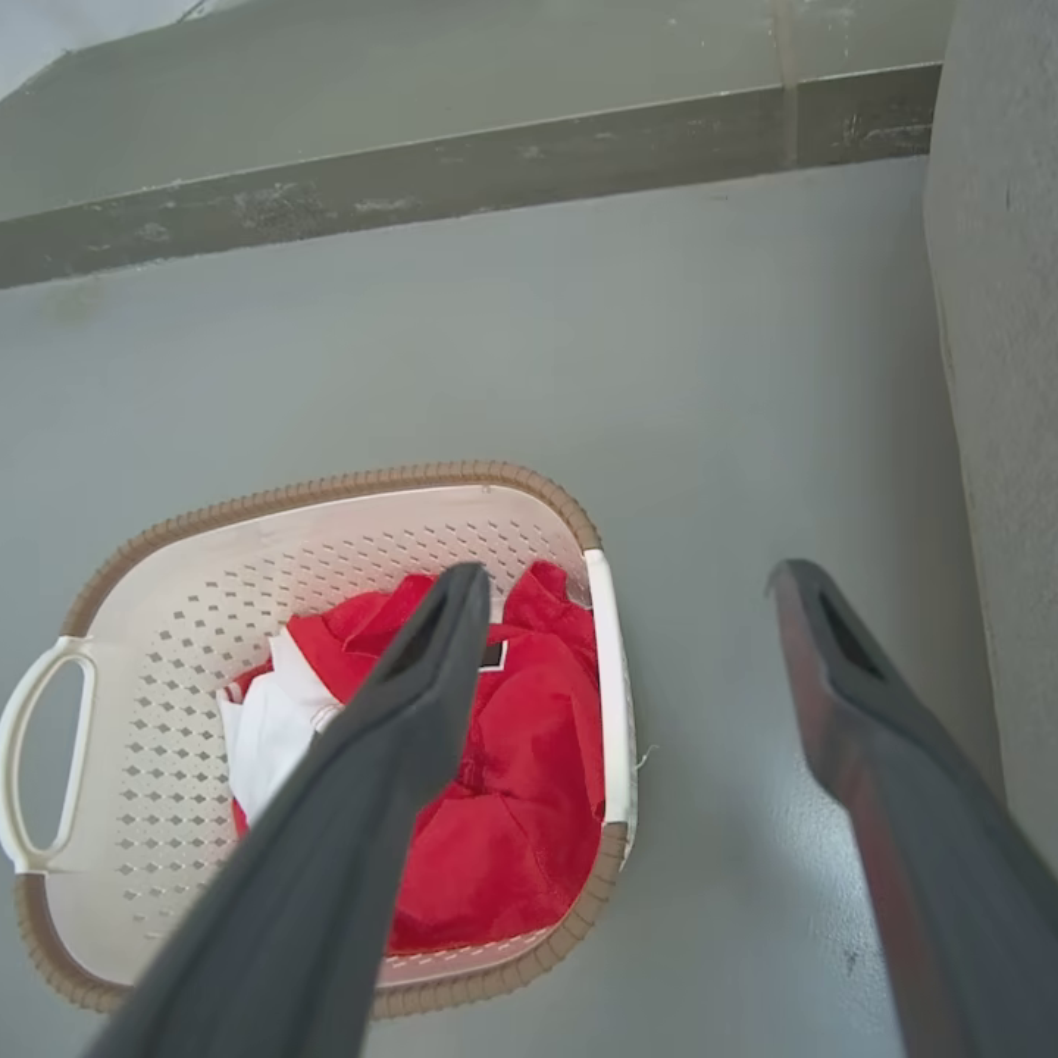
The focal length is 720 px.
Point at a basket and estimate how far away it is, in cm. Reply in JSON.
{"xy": [268, 556], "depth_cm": 39.2}
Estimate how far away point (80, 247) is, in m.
0.663
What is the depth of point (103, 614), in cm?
36.8
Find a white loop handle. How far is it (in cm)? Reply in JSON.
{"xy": [33, 857], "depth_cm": 31.6}
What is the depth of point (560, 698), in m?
0.363
